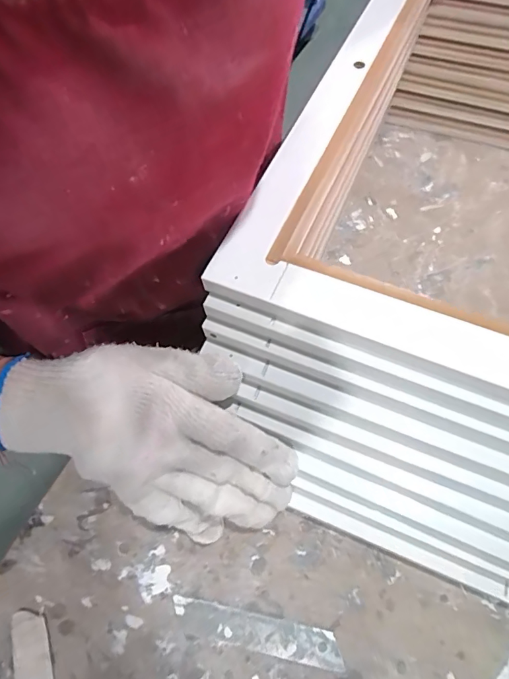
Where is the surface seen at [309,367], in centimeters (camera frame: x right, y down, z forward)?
(3.1, 1.6, 24.4)

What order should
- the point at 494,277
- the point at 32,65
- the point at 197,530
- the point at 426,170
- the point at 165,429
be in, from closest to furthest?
the point at 32,65 → the point at 165,429 → the point at 197,530 → the point at 494,277 → the point at 426,170

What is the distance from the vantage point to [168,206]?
0.200 metres

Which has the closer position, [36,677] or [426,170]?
[36,677]

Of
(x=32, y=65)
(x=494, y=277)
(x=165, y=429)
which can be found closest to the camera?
(x=32, y=65)

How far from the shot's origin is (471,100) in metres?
0.422

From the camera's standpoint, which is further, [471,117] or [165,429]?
[471,117]

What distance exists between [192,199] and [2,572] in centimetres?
26.2

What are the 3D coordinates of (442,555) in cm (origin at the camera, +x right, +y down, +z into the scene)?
(11.0, 12.6, 25.2)

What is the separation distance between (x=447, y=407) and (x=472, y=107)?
1.153ft

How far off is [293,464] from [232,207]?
0.504 ft

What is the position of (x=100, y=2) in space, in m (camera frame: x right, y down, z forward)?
(-0.044, -0.097, 0.126)

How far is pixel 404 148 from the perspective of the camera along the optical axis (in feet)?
1.410

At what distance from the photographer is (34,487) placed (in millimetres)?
1111

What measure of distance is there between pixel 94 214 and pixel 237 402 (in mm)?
139

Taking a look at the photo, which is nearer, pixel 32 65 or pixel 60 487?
pixel 32 65

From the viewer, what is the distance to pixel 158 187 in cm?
18.6

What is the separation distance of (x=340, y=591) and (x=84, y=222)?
24.9 cm

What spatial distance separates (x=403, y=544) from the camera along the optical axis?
260mm

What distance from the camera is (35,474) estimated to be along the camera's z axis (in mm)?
1117

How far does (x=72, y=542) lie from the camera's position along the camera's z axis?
28.7 cm

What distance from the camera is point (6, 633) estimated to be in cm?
26.5

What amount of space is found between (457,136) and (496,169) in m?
0.053
